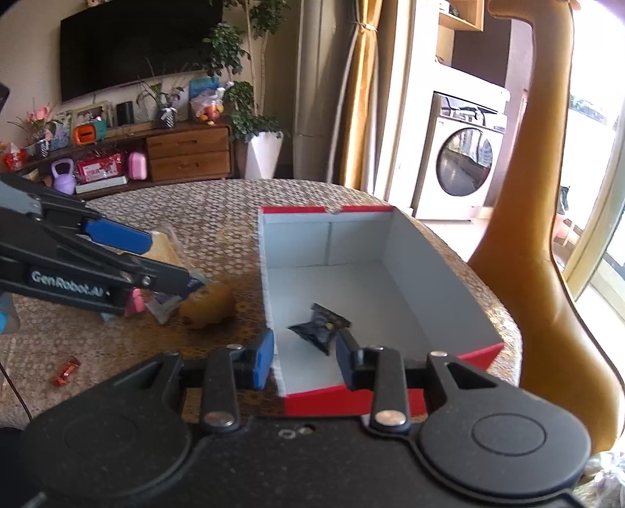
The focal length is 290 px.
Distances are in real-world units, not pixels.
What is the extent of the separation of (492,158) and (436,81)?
693 millimetres

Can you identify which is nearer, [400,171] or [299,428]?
[299,428]

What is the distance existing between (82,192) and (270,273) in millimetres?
1841

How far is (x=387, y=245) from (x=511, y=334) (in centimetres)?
24.7

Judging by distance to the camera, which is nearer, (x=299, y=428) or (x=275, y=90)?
(x=299, y=428)

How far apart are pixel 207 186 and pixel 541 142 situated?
79.7 centimetres

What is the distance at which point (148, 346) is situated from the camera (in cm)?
31.7

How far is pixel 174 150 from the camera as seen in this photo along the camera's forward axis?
1.48 metres

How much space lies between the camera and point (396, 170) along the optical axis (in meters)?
1.51

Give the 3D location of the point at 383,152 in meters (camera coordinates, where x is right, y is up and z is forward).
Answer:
(0.412, 0.617, 1.449)

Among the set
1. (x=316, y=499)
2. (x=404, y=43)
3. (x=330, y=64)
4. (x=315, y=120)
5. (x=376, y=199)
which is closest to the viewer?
(x=316, y=499)

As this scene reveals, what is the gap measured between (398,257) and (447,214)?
1.60 meters

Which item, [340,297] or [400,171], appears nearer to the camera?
[340,297]

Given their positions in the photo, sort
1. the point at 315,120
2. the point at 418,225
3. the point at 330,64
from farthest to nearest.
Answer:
1. the point at 315,120
2. the point at 330,64
3. the point at 418,225

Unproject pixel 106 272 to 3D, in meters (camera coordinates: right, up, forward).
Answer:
(-0.083, -0.003, 0.099)

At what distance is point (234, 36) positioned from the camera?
124.1 centimetres

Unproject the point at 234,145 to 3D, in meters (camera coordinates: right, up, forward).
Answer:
(-0.436, 0.727, 1.614)

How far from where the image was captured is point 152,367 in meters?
0.08

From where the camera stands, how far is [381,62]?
1.20 m

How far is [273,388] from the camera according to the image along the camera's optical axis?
0.29 metres

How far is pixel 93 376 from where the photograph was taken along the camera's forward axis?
0.27 meters

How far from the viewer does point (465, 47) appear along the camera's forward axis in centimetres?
149.8

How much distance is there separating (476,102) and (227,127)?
1.50 meters
